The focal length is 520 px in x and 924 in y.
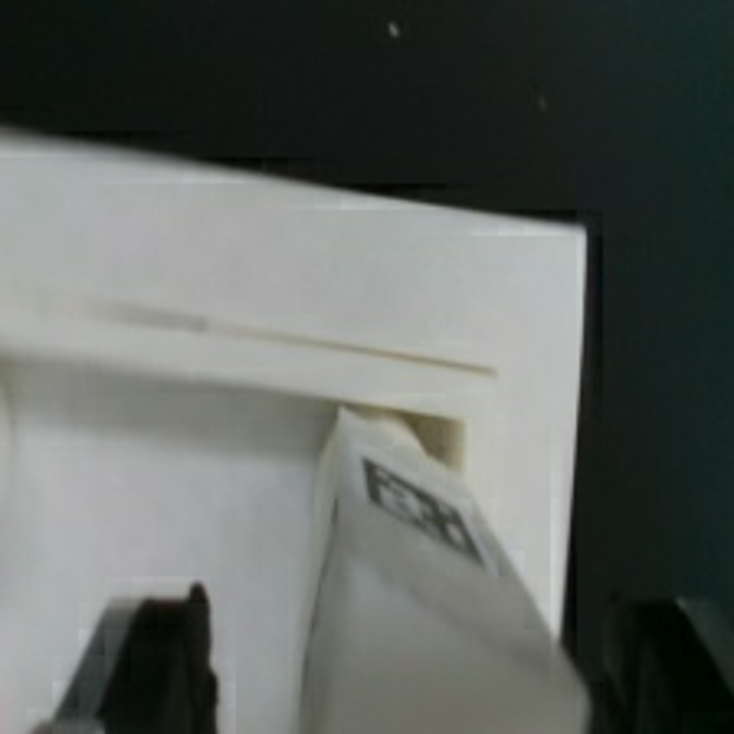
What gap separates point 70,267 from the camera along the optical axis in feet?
0.370

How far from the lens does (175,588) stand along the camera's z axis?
0.144 metres

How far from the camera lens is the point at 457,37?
145 millimetres

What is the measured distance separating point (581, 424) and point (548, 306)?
0.042 m

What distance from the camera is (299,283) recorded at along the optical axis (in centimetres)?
11.6

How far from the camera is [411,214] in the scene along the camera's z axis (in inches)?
4.62

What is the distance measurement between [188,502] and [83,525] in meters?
0.028

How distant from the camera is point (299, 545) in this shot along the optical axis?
145mm

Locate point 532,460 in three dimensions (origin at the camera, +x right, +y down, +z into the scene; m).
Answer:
(0.038, 0.013, 0.122)

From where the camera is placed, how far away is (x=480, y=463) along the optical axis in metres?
0.122

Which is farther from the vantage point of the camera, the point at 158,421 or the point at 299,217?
the point at 158,421

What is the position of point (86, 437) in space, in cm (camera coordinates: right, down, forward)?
(-7.7, 1.2, 14.0)

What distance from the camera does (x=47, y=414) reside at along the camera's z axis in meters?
0.139

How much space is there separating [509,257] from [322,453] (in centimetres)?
5.8

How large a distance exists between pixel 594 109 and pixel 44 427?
160mm

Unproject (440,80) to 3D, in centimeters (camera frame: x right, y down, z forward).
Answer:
(1.9, -4.4, 14.5)

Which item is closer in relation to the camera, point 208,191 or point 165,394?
point 208,191

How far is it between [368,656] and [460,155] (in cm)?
10.4

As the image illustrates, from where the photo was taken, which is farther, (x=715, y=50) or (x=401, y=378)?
(x=715, y=50)

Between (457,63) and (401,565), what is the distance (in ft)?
0.335

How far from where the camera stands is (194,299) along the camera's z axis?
115 mm
